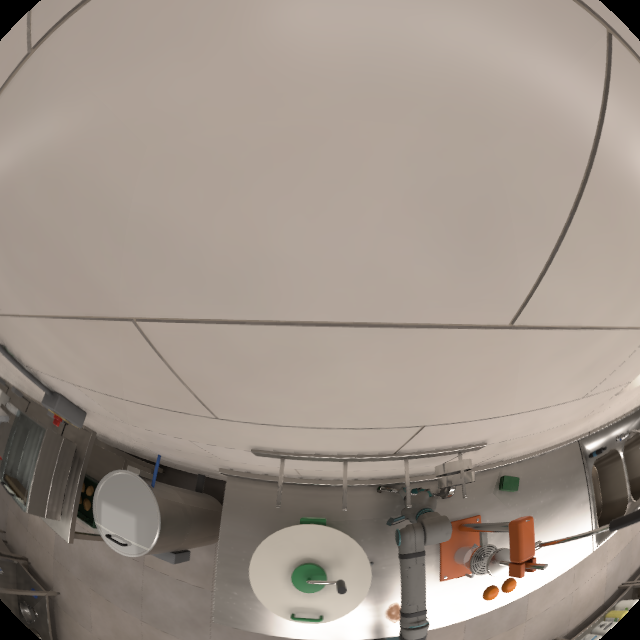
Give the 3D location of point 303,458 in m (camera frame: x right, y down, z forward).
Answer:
(-0.031, 0.262, 0.435)

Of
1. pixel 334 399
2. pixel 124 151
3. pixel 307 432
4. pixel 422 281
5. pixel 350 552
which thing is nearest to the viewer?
pixel 124 151

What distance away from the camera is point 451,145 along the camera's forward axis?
2.83 inches

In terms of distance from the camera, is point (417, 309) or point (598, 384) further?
point (598, 384)

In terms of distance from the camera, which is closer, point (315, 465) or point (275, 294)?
point (275, 294)

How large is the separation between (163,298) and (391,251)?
13.7 centimetres

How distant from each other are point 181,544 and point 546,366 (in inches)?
57.84

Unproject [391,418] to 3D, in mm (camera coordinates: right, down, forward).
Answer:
(83, 114, 273)

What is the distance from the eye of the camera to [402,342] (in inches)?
6.41

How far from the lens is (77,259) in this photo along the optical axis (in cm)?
11.5

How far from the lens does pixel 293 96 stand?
6.4 cm

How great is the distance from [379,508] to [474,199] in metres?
1.03

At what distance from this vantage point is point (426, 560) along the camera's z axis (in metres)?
0.59

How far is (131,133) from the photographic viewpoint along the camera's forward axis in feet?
0.22

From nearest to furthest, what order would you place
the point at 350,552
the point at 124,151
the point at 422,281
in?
1. the point at 124,151
2. the point at 422,281
3. the point at 350,552

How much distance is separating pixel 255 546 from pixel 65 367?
873mm

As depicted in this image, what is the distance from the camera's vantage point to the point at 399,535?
46.5 centimetres

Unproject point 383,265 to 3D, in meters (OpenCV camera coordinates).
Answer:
(0.030, -0.026, 0.118)

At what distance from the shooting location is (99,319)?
16.3 cm

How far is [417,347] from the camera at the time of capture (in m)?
0.17

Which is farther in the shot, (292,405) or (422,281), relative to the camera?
(292,405)

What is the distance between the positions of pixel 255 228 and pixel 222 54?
3.01 inches

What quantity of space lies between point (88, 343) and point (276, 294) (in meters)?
0.24
